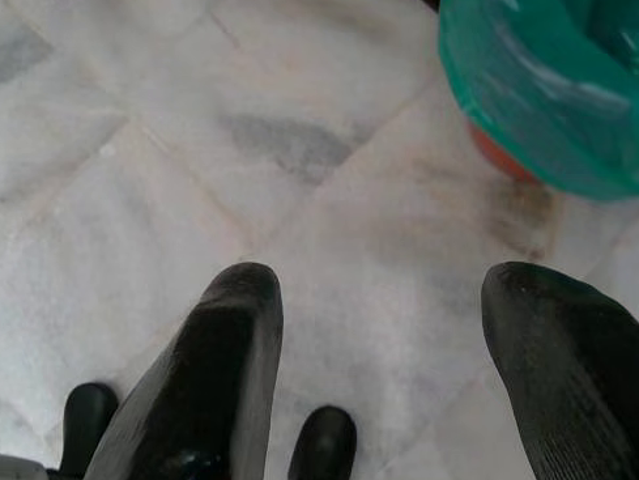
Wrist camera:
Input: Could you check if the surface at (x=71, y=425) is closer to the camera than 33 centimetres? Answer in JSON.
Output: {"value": false}
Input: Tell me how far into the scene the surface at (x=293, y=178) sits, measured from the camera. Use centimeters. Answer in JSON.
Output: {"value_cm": 72.7}
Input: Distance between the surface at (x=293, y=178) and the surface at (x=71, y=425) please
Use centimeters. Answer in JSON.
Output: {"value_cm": 41.7}
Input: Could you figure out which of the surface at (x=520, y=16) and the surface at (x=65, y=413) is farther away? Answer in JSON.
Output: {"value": "surface at (x=65, y=413)"}
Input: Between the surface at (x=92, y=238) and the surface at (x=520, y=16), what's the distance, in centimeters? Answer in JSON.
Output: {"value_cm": 58.5}
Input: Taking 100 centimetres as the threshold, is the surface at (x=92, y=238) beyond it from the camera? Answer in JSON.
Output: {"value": false}
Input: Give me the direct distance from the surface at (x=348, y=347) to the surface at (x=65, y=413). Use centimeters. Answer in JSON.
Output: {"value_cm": 35.9}
